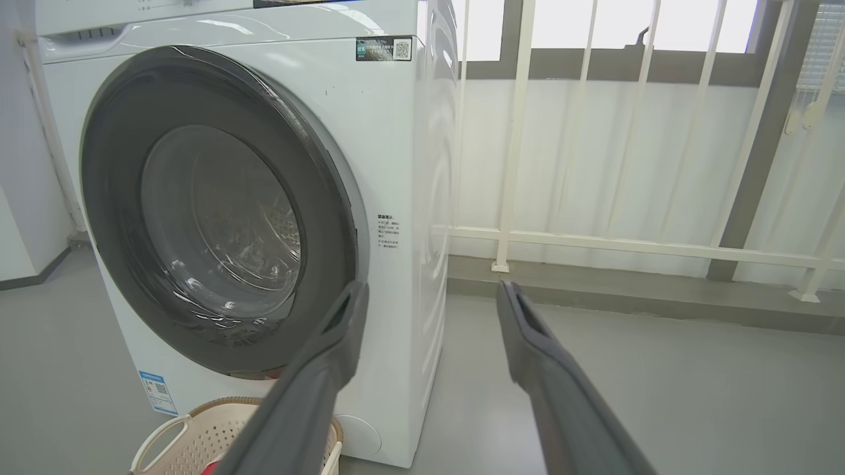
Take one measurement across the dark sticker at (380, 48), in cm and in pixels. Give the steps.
Real size ≈ 6.5 cm
Endpoints: (356, 48), (411, 48)
Size in pixels = 411 - 356 = 55 px
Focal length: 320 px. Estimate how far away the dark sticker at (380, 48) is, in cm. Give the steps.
Depth = focal length · real size / size in pixels = 320 · 6.5 / 55 = 37.8 cm
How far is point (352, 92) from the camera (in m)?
0.386
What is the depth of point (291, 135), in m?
0.365
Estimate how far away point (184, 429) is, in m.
0.525
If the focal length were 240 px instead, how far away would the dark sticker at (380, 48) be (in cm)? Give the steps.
Depth = focal length · real size / size in pixels = 240 · 6.5 / 55 = 28.4 cm
